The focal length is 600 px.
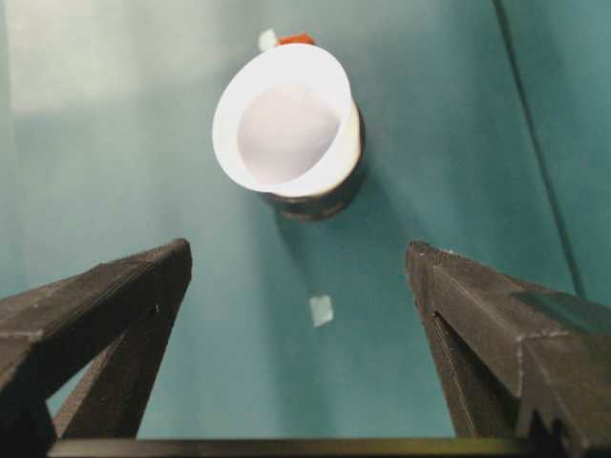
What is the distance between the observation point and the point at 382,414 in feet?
1.152

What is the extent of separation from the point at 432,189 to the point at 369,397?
0.135 meters

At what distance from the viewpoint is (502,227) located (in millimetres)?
368

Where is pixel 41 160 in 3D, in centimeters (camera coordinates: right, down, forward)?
(-19.0, -6.7, 40.9)

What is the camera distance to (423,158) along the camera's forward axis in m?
0.382

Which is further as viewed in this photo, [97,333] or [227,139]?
[227,139]

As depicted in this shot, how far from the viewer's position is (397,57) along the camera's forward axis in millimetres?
398

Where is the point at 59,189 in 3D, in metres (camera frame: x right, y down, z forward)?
(-0.175, -0.046, 0.403)

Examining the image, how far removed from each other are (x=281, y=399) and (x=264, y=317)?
0.167 ft

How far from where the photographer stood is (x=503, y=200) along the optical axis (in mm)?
371

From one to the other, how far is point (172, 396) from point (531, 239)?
9.44 inches

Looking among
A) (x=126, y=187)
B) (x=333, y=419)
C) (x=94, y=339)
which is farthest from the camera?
(x=126, y=187)

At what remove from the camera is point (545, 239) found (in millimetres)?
363

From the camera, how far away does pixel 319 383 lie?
1.177 ft

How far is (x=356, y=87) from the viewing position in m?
0.396

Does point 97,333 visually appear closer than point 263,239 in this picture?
Yes

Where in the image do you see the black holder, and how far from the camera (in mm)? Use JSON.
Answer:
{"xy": [314, 202], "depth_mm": 335}

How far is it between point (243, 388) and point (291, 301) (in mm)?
60

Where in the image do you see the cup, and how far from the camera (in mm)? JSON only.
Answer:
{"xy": [285, 125], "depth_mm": 345}
